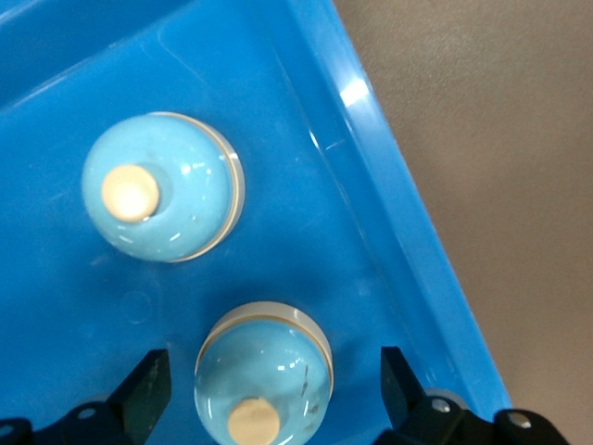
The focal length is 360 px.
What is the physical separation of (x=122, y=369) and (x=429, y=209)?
0.558ft

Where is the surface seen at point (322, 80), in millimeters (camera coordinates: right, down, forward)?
(9, -51, 127)

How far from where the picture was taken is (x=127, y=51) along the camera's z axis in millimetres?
157

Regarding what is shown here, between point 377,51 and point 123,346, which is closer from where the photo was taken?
point 377,51

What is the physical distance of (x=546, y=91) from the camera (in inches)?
6.18

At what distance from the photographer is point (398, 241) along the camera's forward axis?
13.2cm

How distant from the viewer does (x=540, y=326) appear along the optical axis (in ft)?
0.565

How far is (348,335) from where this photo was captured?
6.80 inches

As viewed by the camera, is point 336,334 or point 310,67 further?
point 336,334

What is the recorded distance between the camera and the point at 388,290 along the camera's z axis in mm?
168

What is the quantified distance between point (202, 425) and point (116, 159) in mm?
139

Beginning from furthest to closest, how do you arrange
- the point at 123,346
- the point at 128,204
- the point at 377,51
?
the point at 123,346 → the point at 377,51 → the point at 128,204

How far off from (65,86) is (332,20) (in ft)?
0.405

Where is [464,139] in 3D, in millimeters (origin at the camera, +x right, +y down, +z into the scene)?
(75, -38, 161)

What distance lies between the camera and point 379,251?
16.0 centimetres

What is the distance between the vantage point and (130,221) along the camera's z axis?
0.124 metres

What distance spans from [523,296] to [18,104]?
0.252 metres
